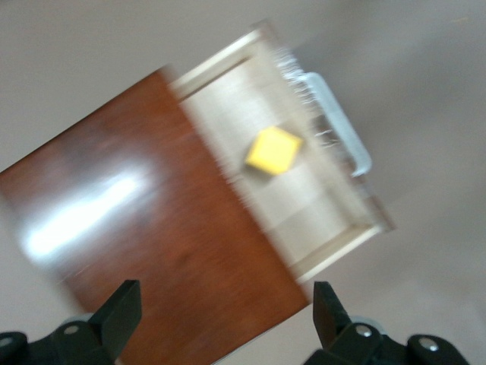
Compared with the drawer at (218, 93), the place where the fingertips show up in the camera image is lower.
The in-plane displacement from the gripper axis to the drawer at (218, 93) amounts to 36 millimetres to the left and 189 millimetres up.
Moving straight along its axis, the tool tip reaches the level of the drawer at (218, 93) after 354 millimetres.
